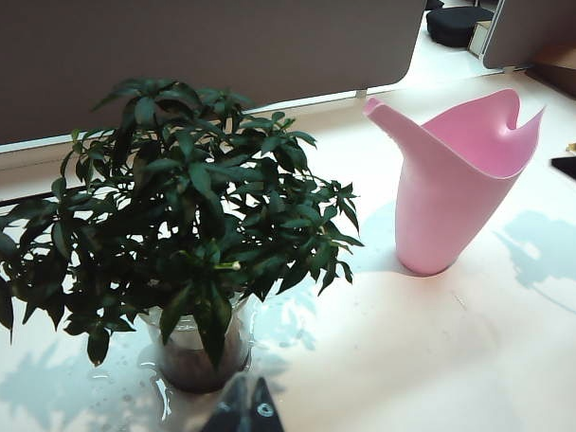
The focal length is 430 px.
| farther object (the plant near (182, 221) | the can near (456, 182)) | The can. |
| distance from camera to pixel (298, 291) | 21.9 inches. |
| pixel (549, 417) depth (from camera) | 17.8 inches. |
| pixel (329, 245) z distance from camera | 9.9 inches. |
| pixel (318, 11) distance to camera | 29.3 inches. |
